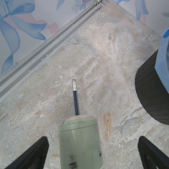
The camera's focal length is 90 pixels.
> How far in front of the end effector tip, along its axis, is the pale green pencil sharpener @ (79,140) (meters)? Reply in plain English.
To be level with the pale green pencil sharpener @ (79,140), the gripper must still advance 0.010 m.
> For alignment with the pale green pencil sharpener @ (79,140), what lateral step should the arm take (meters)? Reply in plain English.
To line the gripper up with the pale green pencil sharpener @ (79,140), it needs to move 0.017 m to the left.
